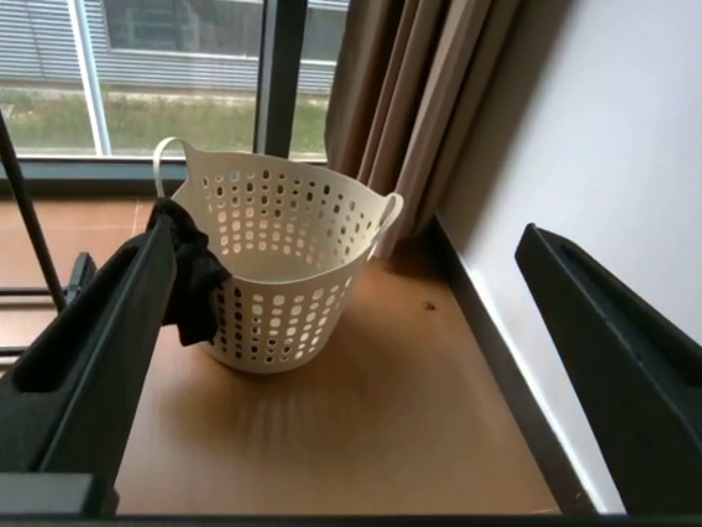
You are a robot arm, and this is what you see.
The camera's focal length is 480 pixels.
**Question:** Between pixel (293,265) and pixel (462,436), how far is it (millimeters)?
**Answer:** 555 millimeters

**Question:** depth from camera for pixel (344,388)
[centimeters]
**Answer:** 95.2 centimeters

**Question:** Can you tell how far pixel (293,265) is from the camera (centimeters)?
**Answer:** 119.2 centimeters

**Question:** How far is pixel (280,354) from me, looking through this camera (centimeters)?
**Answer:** 87.8 centimeters

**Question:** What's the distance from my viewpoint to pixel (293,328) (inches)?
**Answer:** 33.3 inches

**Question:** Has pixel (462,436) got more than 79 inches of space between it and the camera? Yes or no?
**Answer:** No

